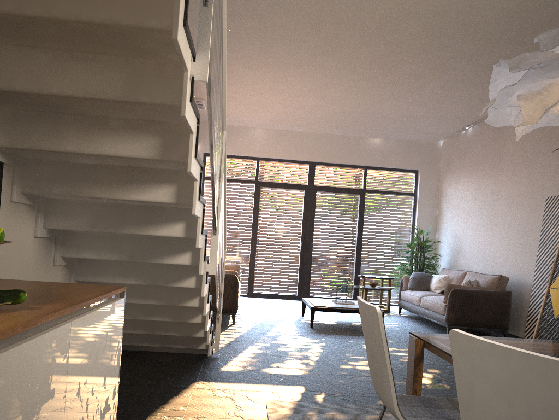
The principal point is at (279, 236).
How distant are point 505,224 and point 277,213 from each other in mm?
4449

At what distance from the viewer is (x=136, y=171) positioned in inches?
96.1

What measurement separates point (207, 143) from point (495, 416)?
361 inches

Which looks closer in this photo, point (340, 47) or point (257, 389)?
point (257, 389)

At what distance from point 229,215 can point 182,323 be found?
603 cm

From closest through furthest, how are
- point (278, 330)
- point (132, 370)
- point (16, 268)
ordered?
point (16, 268)
point (132, 370)
point (278, 330)

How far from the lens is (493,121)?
2118 millimetres

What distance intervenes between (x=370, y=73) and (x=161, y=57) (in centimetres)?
492

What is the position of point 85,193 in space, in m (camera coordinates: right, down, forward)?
(-0.97, -0.21, 2.42)

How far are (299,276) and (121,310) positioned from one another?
26.2 feet

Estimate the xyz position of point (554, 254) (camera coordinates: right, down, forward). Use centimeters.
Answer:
(349, 22, 613)

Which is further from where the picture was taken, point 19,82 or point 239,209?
point 239,209

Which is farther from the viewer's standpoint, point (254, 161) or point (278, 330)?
point (254, 161)

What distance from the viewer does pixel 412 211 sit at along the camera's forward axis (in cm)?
1032

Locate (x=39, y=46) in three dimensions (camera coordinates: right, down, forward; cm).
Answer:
(-90, -71, 182)

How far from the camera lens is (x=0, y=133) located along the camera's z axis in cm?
212

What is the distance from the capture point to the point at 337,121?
8718 millimetres

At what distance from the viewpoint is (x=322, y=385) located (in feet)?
13.0

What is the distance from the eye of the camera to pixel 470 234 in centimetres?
866

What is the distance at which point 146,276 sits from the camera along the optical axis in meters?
3.31

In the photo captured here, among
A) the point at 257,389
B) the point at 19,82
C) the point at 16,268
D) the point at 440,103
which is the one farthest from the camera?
the point at 440,103

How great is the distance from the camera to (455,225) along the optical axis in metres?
9.31

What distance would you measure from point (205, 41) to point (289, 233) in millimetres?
8343
